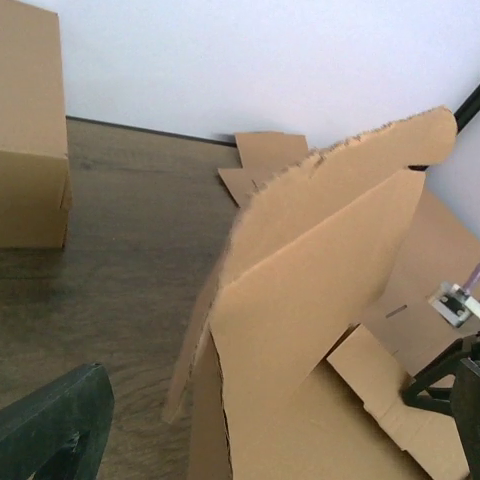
Prompt: Seen through the back of a slide of this image, which side holds the carton near (314, 324), right or left?
Response: left

Prompt: With the camera turning rightward, would whatever is at the centre of the current view leave the shot earlier or later than the box near (12, 165)?
Response: later

Prompt: If the carton near (314, 324) were shoved to the right across the picture, would it head toward the middle or the edge?
Response: the edge

